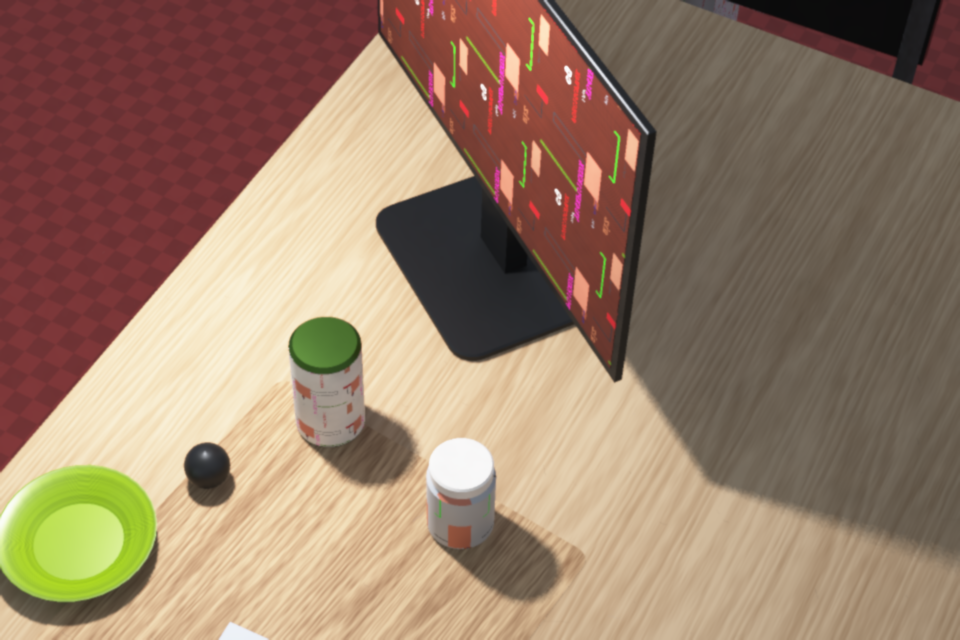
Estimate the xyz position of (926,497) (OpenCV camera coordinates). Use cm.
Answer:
(41.5, 16.5, 165.2)

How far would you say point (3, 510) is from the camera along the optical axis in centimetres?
159.6

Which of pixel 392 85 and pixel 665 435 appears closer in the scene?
pixel 665 435

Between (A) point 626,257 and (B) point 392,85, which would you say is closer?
(A) point 626,257

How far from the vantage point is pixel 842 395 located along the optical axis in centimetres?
172.4

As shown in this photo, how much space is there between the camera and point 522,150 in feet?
5.261

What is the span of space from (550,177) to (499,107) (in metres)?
0.099

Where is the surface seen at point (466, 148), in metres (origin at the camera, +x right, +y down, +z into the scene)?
(-0.013, -0.168, 1.742)

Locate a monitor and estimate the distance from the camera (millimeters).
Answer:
[532, 173], 1600 millimeters

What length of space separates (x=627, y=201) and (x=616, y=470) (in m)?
0.334

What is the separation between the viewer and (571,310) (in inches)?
64.15

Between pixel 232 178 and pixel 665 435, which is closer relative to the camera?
pixel 665 435

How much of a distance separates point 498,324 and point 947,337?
17.65 inches

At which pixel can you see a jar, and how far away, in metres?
(461,493), 1.532 metres

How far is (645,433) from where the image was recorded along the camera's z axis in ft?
5.545

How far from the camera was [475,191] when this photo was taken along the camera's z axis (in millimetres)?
1869

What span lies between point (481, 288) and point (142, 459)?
377mm

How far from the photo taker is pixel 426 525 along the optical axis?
1.620 m

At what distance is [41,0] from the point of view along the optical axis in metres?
3.262
